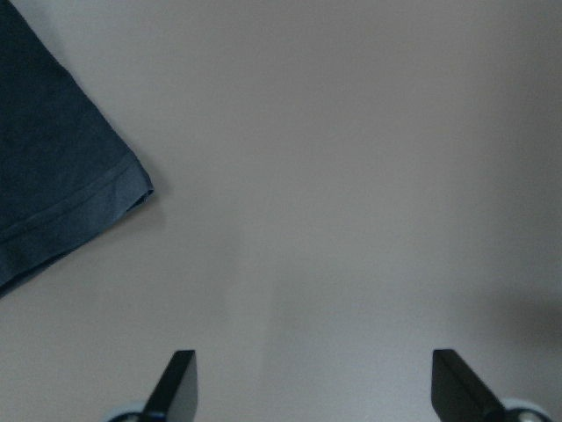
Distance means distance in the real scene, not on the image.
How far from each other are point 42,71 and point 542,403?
0.368m

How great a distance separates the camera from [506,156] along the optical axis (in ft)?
1.017

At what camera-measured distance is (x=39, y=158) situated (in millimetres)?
226

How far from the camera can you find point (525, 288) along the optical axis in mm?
280

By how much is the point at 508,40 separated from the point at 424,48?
0.084 metres

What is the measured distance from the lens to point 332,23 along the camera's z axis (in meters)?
0.311

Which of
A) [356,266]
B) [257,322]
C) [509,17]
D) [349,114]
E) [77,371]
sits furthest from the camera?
[509,17]

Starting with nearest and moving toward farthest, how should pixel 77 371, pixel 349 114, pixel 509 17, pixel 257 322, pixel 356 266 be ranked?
pixel 77 371 → pixel 257 322 → pixel 356 266 → pixel 349 114 → pixel 509 17

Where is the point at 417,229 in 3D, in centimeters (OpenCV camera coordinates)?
(9.2, 1.3, 27.5)

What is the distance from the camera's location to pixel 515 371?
259mm

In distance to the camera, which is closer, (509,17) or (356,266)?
(356,266)

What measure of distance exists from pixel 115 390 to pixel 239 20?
25.0cm

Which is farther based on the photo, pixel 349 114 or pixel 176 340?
pixel 349 114

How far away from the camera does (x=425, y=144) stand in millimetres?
297

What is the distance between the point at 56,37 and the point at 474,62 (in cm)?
30.8

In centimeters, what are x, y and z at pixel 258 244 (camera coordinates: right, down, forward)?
(-1.4, 2.1, 24.6)

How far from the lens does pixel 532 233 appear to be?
0.295m

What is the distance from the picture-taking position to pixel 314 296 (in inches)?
9.60

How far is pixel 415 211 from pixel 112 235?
19.4 cm

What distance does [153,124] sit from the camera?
253mm

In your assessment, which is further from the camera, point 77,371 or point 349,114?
point 349,114

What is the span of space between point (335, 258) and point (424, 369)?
0.085 m

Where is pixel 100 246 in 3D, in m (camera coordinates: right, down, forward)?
(-0.100, 0.020, 0.223)
